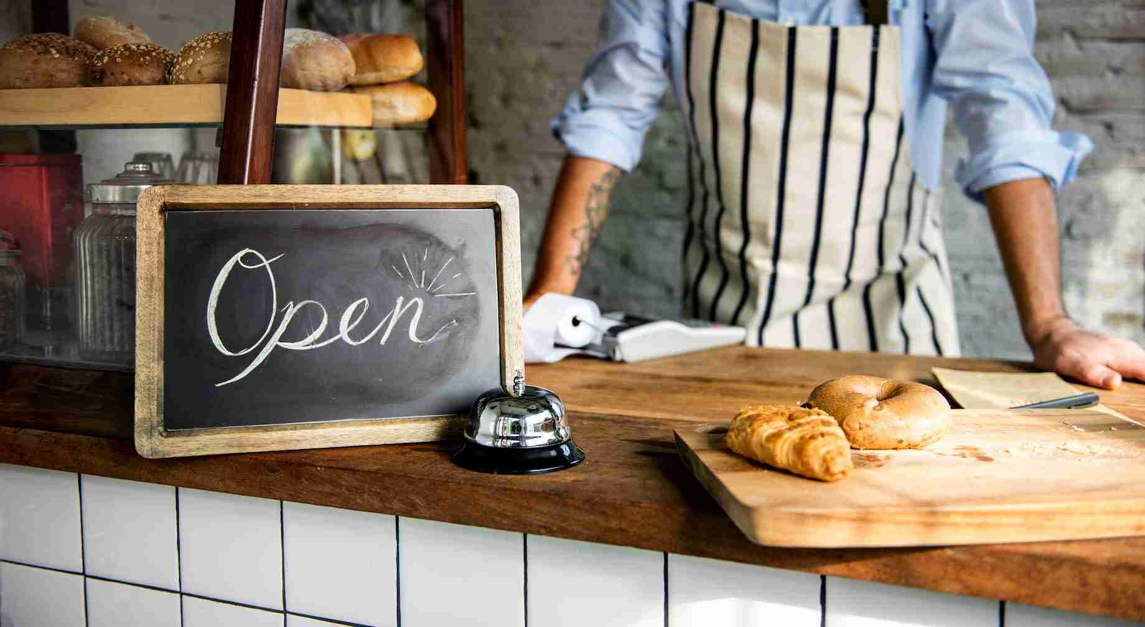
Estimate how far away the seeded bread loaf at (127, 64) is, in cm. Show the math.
Edge pixels: (91, 63), (172, 63)
Actual size ≈ 8.3 cm
Size in the image = 172 - 91 = 81 px
Focal length ≈ 910 px
Distance = focal length * actual size / size in the image = 910 * 8.3 / 81 = 93.2 cm
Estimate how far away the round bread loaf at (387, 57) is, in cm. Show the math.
Edge pixels: (340, 38), (423, 67)
Actual size ≈ 10.8 cm
Size in the image = sqrt((423 - 340)^2 + (67 - 38)^2) = 88 px
Distance = focal length * actual size / size in the image = 910 * 10.8 / 88 = 111.7 cm
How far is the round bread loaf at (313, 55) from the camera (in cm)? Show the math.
Edge pixels: (282, 60), (354, 60)
Actual size ≈ 7.8 cm
Size in the image = 354 - 282 = 72 px
Distance = focal length * actual size / size in the image = 910 * 7.8 / 72 = 98.6 cm
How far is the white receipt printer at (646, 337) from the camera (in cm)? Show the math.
Edge pixels: (524, 333), (744, 329)
Actual size ≈ 32.0 cm
Size in the image = sqrt((744 - 524)^2 + (333 - 329)^2) = 220 px
Distance = focal length * actual size / size in the image = 910 * 32.0 / 220 = 132.4 cm
